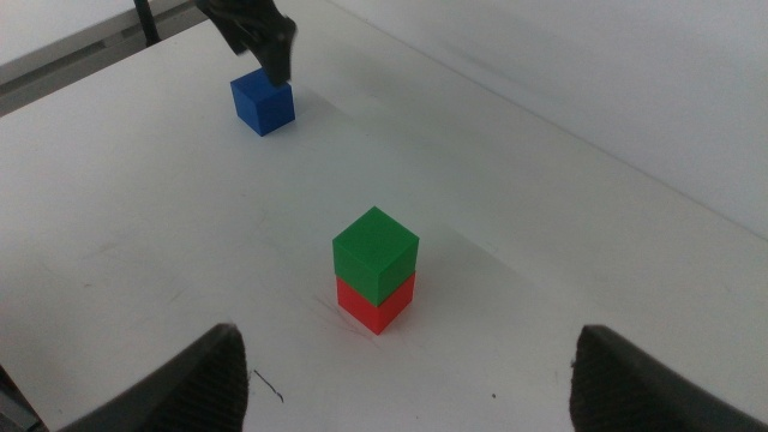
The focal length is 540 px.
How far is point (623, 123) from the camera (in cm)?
63.3
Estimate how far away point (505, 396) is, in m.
0.465
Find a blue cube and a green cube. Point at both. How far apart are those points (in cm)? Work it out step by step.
Blue cube: pixel (262, 100), depth ≈ 61.2 cm
Green cube: pixel (375, 246), depth ≈ 43.3 cm
Difference across the image ≈ 20.2 cm
Depth difference = 61.2 - 43.3 = 17.9 cm
Total distance = sqrt(difference across the image^2 + depth difference^2) = sqrt(20.2^2 + 17.9^2) = 27.0 cm
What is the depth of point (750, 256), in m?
0.572
